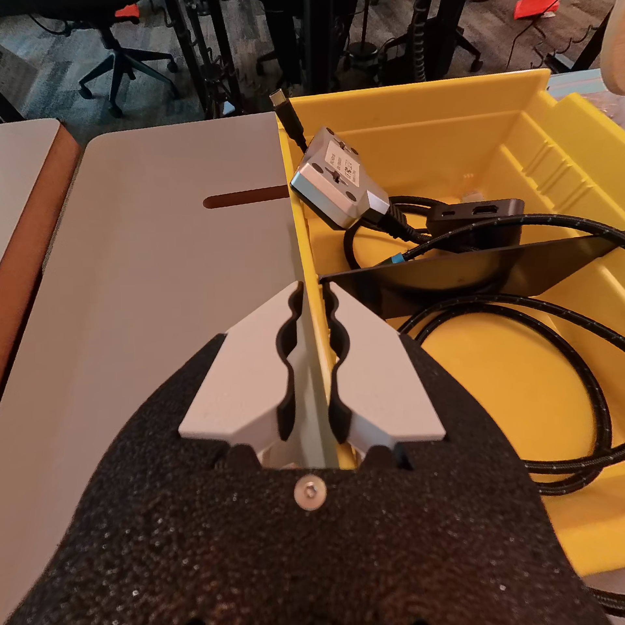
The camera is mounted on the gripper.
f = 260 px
Query: Estimate the true distance between the surface at (245, 174) and the surface at (615, 69). [cm] Leave out the unit.
Result: 33.1
Query: Now determine: the surface at (486, 522) or the surface at (615, 69), which is farther from the camera?
Result: surface at (615, 69)
Query: 40 cm: is the surface at (564, 357) farther than that from the camera?
Result: no
Query: How much distance separates the camera from the surface at (245, 174), in cm? Leave out the unit.
Result: 31.4
Query: How far away does the surface at (426, 74) sit from the point where this was shot, in cm? Leave out the unit.
Result: 164.8
Query: More than 8 cm between the camera and the surface at (459, 282)?
Result: yes
Query: I need to know: is the surface at (181, 412) over 3 cm from the camera?
Result: yes
